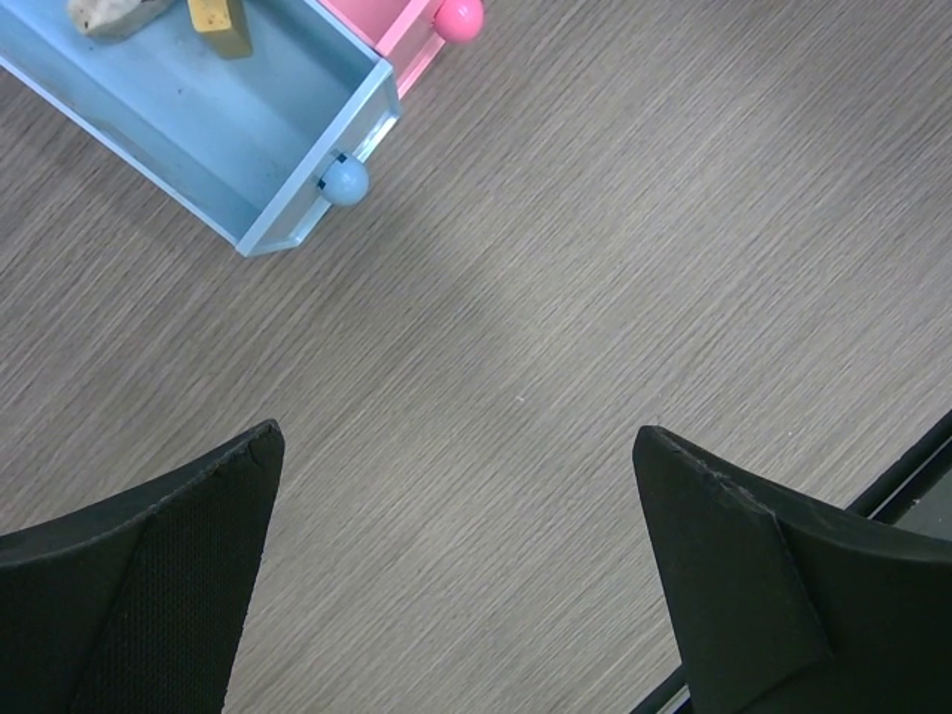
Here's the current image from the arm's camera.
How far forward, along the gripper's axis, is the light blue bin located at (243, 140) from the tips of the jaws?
Approximately 14.2 centimeters.

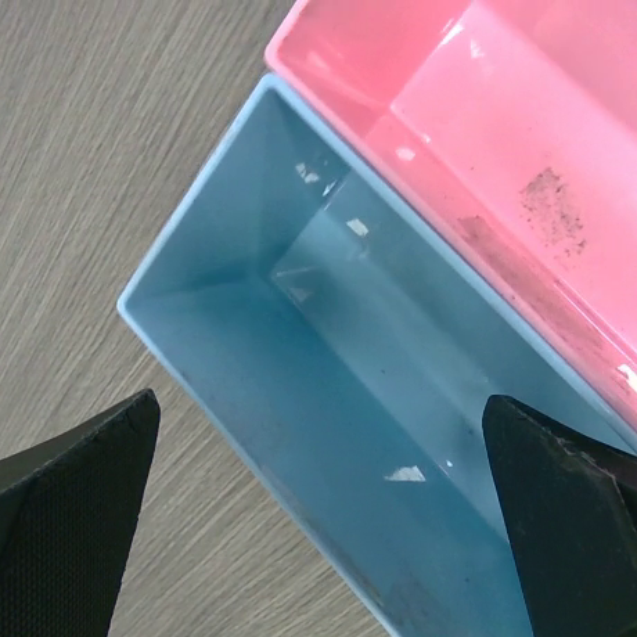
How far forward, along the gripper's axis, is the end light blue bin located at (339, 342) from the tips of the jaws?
Approximately 3.9 centimeters.

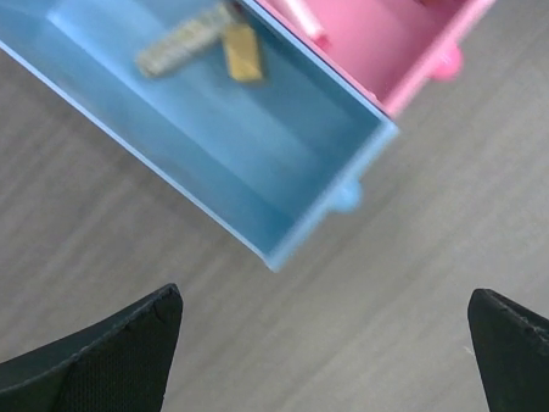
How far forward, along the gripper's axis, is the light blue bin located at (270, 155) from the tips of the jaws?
Approximately 11.1 centimeters.

